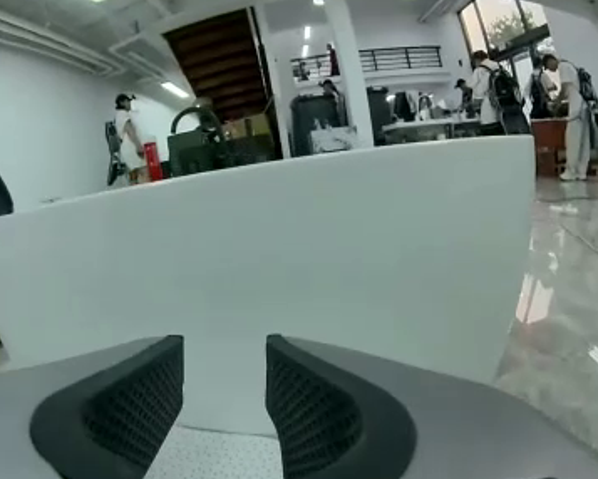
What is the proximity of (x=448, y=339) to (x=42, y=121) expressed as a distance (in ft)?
12.061

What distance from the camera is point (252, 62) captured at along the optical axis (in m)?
3.311

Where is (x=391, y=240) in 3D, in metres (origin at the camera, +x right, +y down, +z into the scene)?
(0.133, 0.002, 0.375)

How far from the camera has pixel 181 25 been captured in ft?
7.592

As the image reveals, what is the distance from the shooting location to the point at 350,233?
0.368 meters

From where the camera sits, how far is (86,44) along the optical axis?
1.905 m

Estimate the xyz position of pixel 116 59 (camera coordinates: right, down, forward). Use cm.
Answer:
(-247.4, -260.1, 244.8)

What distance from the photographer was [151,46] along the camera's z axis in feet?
8.813

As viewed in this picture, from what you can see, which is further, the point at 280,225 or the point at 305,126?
the point at 305,126

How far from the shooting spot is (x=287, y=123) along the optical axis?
2957 millimetres

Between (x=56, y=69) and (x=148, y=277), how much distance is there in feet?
12.175

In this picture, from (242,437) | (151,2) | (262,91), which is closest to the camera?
(242,437)

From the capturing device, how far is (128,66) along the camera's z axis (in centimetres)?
270.9

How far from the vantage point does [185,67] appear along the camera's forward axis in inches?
122.30

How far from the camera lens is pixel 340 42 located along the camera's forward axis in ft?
8.010

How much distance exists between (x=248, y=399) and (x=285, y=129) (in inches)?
113.55

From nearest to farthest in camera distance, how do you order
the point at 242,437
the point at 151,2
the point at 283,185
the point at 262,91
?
1. the point at 283,185
2. the point at 242,437
3. the point at 151,2
4. the point at 262,91

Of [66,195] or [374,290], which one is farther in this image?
[66,195]

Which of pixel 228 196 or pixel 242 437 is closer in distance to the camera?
pixel 228 196

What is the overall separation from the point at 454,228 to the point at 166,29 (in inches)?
147.09

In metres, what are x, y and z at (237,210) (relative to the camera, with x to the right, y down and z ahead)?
(-0.087, -0.041, 0.350)

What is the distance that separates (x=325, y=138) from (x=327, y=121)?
1.729ft

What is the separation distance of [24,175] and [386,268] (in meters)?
3.185
